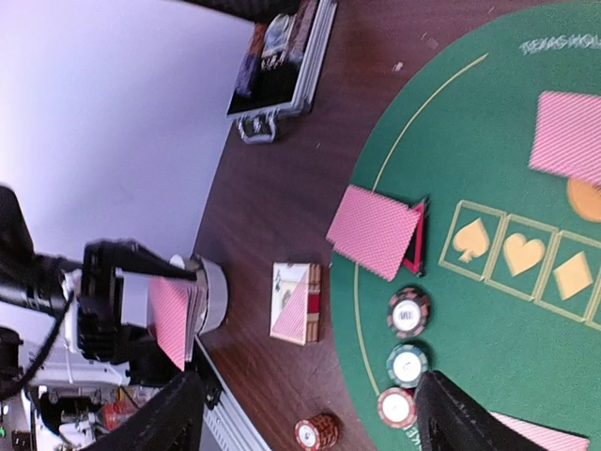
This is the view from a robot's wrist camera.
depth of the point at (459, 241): 0.245 m.
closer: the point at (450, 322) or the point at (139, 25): The point at (450, 322).
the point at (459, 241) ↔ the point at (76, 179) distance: 0.639 m.
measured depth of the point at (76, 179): 0.507 m.
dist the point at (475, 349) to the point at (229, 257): 0.406 m.
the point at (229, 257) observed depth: 0.523 m.
